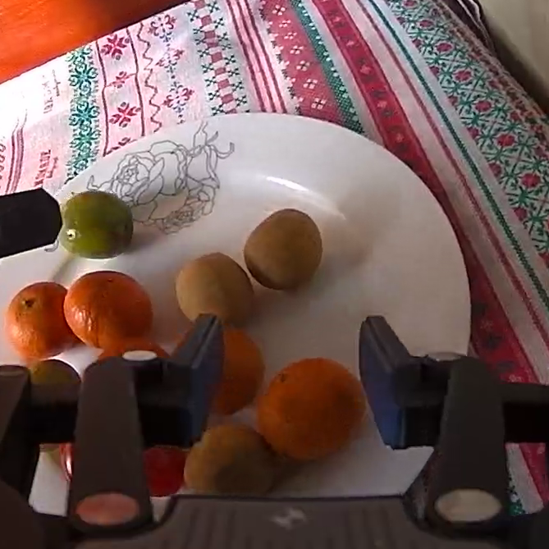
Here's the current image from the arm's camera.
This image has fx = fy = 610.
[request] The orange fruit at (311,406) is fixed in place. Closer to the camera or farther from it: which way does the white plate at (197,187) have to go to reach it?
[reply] Closer.
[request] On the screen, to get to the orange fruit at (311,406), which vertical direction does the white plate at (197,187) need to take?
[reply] Down.
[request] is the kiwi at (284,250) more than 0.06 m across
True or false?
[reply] False.
